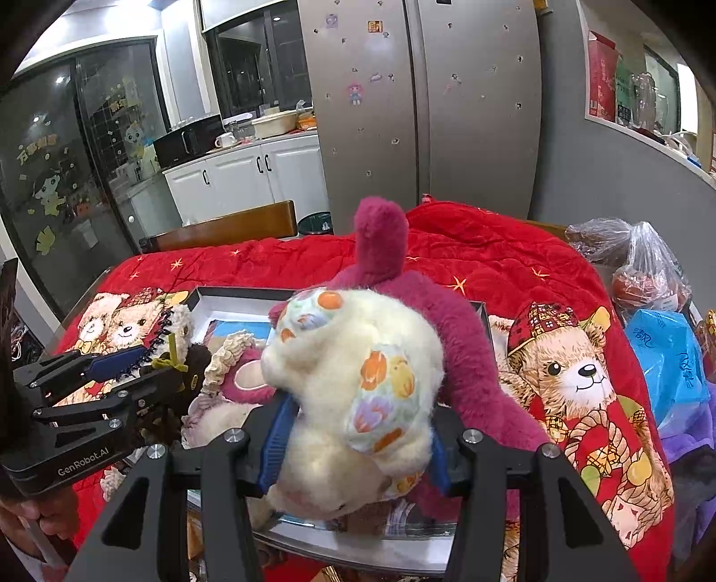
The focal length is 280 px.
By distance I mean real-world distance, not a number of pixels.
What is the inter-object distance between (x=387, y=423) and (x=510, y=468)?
0.044 m

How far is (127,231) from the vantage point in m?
1.387

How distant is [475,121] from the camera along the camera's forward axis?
76.7 cm

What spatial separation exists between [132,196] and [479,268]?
89.17 inches

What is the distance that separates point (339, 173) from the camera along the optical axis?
104.6cm

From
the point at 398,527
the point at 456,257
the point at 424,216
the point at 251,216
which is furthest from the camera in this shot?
the point at 251,216

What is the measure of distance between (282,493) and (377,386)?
0.058 meters

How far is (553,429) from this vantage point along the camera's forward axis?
163mm

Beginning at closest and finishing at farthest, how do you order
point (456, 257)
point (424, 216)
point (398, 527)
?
point (398, 527) < point (456, 257) < point (424, 216)

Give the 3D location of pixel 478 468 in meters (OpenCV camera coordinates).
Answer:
(0.036, 0.045, 0.062)

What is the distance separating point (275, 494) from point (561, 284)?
349mm

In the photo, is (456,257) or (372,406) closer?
(372,406)

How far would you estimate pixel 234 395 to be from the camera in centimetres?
19.7

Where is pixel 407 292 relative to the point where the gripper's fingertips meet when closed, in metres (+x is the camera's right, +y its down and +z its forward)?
(0.026, -0.045, 0.006)

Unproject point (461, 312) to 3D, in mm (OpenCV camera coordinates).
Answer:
(52, 2, 123)

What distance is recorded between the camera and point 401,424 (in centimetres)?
7.9

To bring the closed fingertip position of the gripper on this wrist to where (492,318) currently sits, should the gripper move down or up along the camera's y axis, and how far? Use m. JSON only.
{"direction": "up", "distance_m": 0.027}

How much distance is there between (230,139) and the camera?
4.691 ft

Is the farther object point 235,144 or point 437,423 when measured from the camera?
point 235,144

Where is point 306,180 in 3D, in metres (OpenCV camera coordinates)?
(-0.269, -0.761, 1.482)

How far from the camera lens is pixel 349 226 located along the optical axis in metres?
1.224

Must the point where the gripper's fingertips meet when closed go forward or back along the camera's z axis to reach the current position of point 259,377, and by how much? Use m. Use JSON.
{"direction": "forward", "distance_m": 0.070}

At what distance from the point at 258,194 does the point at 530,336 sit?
1.736m

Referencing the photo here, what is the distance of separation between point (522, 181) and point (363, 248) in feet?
3.698

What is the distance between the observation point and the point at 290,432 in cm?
9.4

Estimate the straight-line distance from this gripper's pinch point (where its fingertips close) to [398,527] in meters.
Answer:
0.106
